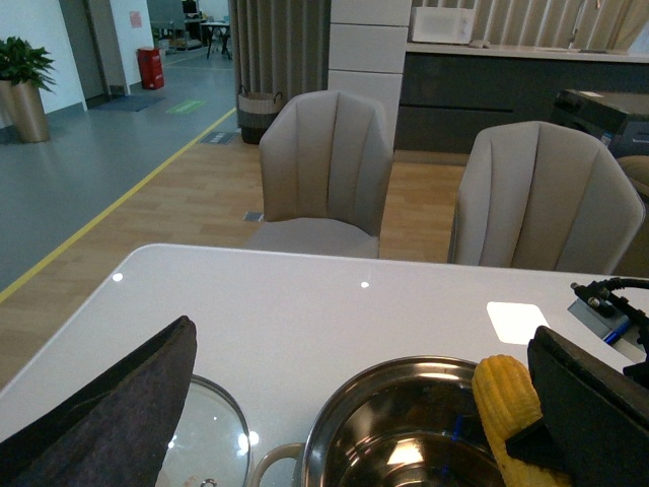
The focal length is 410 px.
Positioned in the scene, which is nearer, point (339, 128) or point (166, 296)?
point (166, 296)

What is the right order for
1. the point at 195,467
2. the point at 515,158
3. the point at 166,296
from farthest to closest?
the point at 515,158 > the point at 166,296 > the point at 195,467

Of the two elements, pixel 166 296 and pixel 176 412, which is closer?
pixel 176 412

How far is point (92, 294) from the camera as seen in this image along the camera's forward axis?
69.7 cm

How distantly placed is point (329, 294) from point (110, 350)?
351 millimetres

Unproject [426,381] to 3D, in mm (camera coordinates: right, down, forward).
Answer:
(93, 121, 368)

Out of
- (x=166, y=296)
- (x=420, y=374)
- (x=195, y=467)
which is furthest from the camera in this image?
(x=166, y=296)

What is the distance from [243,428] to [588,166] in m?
1.11

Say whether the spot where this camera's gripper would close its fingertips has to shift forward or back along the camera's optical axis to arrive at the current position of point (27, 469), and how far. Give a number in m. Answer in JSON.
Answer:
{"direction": "back", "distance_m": 0.046}

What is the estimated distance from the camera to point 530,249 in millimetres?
1219

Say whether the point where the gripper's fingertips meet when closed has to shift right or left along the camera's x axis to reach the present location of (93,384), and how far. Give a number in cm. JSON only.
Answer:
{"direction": "left", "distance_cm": 5.1}

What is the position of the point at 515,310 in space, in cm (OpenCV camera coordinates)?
(32.4, 10.4, 68.2)

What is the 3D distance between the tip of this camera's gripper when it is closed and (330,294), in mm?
614

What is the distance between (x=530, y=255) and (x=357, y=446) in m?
1.07

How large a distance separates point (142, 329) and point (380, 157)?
974mm

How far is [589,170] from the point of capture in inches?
43.00

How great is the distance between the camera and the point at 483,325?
64.7 cm

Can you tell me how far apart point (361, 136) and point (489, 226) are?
52.9 centimetres

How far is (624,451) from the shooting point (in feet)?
0.24

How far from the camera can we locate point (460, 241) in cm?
114.8

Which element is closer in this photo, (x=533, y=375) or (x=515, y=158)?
(x=533, y=375)

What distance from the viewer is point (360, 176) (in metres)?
1.46

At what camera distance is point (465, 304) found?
2.276 feet

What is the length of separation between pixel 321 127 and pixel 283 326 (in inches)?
38.42

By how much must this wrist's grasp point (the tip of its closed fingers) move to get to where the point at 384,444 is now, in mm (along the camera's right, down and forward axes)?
(48, 161, 274)

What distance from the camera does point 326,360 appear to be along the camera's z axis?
57.3cm

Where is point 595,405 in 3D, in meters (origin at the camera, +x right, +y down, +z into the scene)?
(0.053, 0.030, 0.078)
